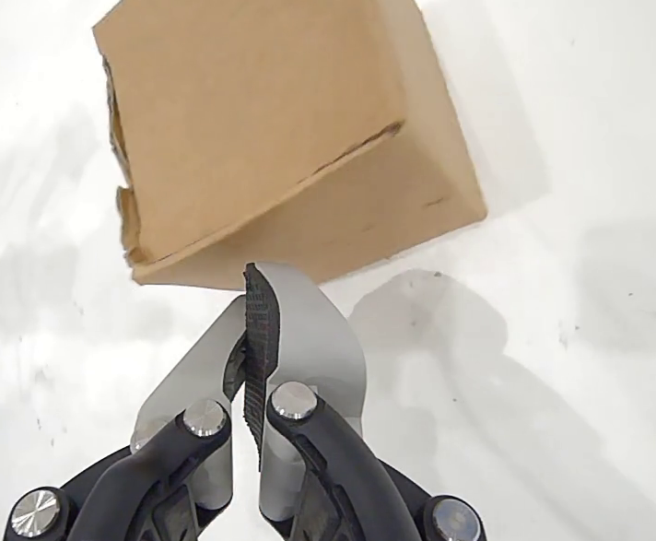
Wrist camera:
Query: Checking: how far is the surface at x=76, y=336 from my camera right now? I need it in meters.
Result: 0.272 m
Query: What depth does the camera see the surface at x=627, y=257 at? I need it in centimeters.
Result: 13.4 cm
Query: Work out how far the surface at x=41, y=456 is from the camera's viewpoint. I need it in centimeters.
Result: 27.6 cm
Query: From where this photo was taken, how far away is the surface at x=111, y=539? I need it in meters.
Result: 0.057 m
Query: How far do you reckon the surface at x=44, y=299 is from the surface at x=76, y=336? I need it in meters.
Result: 0.050 m
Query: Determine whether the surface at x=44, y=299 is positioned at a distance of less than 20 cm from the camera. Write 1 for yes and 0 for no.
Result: 0
